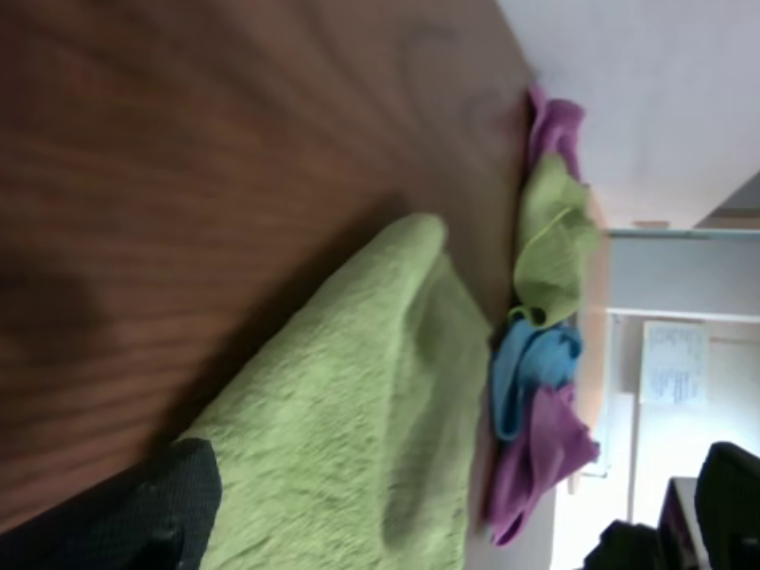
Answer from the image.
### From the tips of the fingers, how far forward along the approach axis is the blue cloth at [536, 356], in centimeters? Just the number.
37.6

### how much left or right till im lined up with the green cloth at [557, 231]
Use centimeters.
right 10.4

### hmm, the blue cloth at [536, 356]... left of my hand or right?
right

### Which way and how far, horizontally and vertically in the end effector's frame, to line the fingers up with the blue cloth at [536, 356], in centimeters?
right 8.6, down 23.0

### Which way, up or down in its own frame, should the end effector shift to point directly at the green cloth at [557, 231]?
down

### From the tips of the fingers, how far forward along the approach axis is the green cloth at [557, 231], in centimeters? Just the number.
42.1

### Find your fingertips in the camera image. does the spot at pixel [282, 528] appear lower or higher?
lower

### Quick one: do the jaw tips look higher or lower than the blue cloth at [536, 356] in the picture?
lower

